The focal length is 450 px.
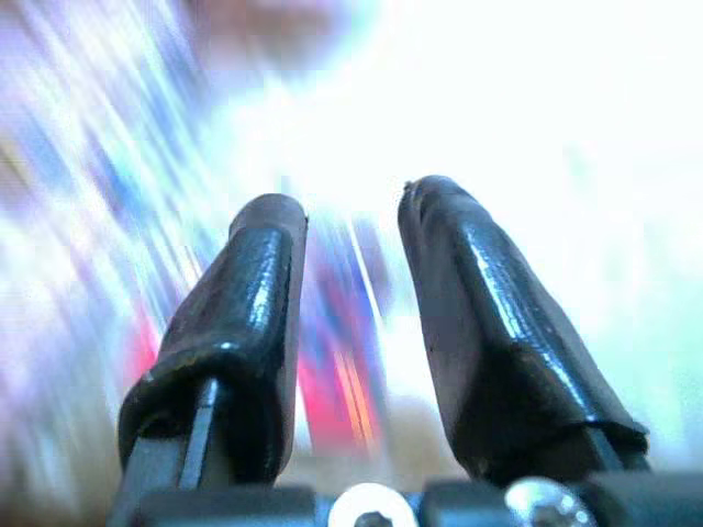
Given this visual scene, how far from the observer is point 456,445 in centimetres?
7.0

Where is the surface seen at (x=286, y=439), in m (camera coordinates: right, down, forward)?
(-0.011, 0.029, 0.071)

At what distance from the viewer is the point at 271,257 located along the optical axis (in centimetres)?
6.5

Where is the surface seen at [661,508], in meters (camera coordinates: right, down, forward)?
(0.035, 0.028, 0.049)

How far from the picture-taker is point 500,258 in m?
0.064

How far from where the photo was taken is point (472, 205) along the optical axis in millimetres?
76

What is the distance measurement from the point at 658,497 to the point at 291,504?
0.043 metres

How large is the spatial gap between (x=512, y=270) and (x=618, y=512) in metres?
0.031

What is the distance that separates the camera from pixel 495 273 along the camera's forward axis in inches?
2.44

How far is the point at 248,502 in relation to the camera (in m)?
0.049

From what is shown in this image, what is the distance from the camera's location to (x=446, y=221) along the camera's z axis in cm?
7.3

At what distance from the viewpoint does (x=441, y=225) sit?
0.074 meters

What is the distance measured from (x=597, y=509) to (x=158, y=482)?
0.184ft

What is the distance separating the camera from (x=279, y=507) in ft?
0.158

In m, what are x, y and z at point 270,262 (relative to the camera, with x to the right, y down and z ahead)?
(-0.012, 0.001, 0.064)
